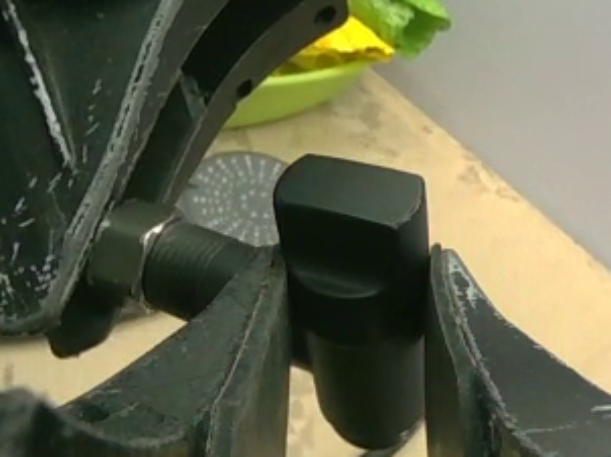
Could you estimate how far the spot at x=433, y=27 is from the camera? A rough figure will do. 73 cm from the camera.
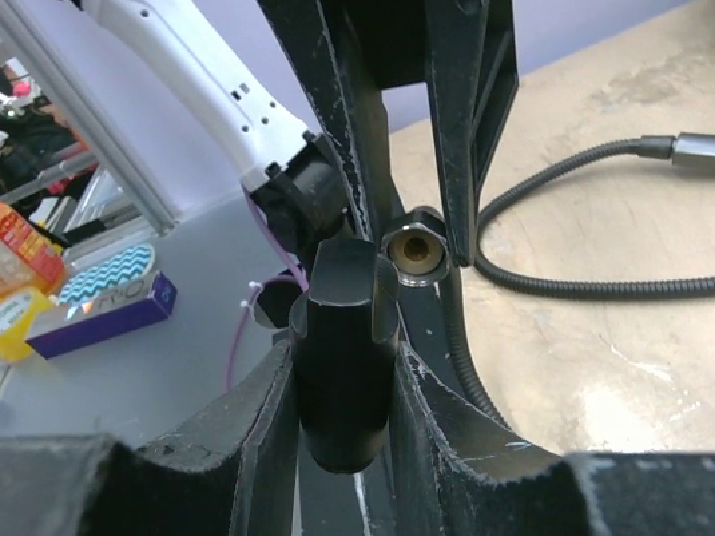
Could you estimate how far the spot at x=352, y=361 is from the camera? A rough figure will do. 11 cm from the camera.
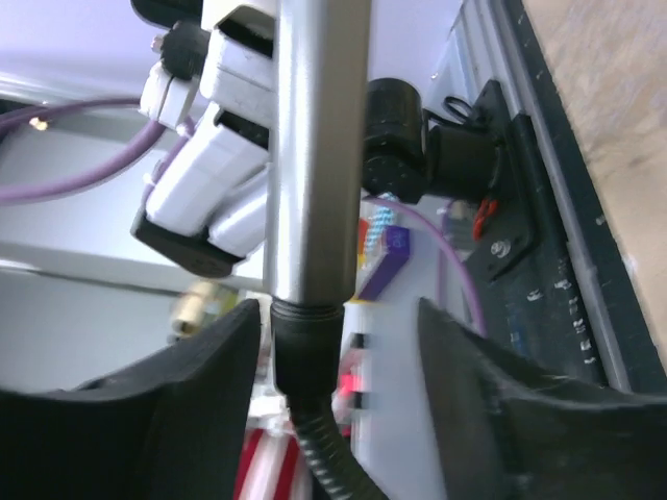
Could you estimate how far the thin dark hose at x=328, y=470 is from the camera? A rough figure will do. 12 cm from the camera.
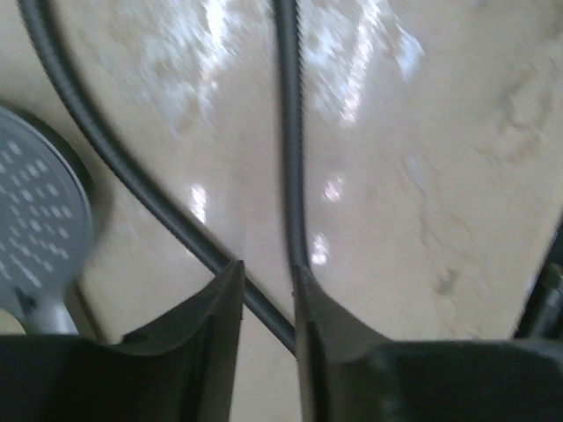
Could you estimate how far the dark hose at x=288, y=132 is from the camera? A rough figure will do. 19 cm from the camera.
